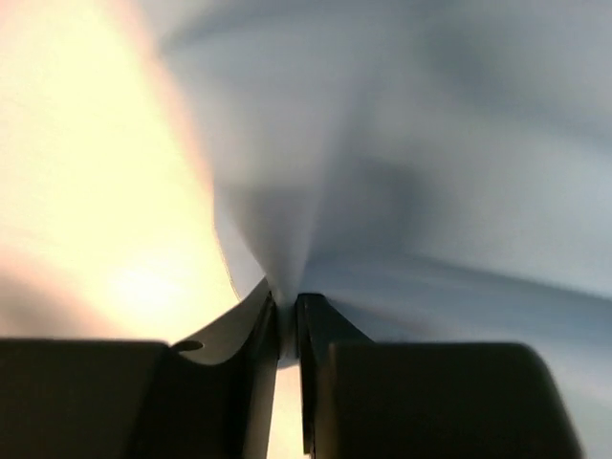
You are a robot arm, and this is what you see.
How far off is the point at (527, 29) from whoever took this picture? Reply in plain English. Seen from the camera, the point at (527, 29) lies at a depth of 10.5 cm.
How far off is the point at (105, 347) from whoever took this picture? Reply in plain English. Seen from the camera, the point at (105, 347) lies at a depth of 3.3 cm.
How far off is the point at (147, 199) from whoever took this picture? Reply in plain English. Seen from the camera, the point at (147, 199) lies at a depth of 18.7 cm.
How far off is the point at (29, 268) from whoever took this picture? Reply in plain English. Seen from the camera, the point at (29, 268) lies at a depth of 25.9 cm.
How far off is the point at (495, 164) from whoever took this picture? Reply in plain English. Seen from the camera, the point at (495, 164) lies at a depth of 12.8 cm.
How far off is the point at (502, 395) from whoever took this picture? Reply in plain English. Seen from the camera, the point at (502, 395) lies at a depth of 3.1 cm.
